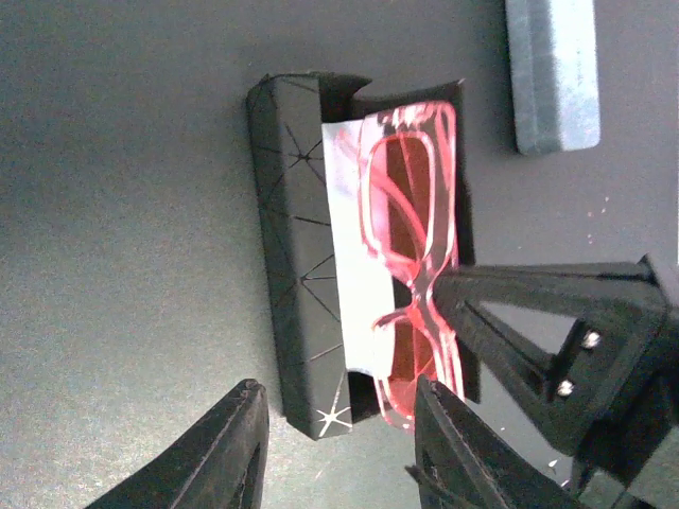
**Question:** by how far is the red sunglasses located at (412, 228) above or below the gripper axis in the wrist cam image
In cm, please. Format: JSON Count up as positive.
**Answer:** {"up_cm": 0.8}

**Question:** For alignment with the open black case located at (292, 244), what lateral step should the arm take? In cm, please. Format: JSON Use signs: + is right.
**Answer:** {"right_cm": -2.3}

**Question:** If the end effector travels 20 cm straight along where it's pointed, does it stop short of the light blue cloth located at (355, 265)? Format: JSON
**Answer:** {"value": false}

